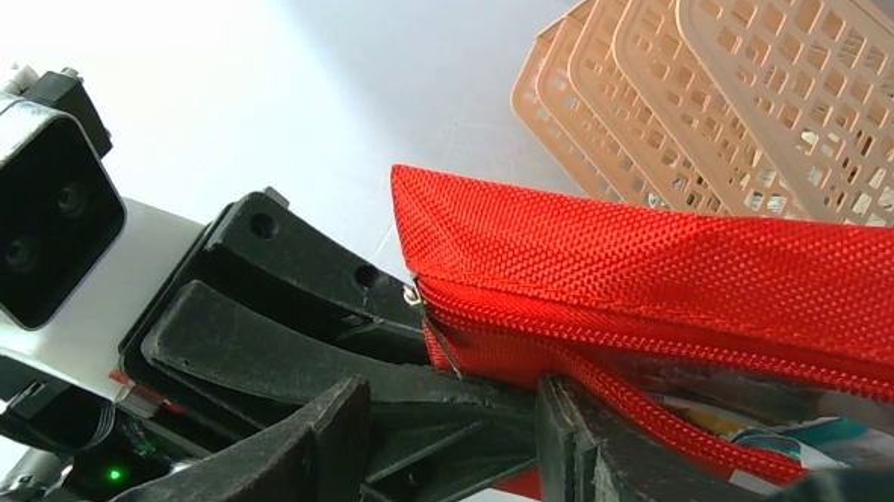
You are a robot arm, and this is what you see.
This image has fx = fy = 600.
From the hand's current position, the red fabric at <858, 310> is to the right.
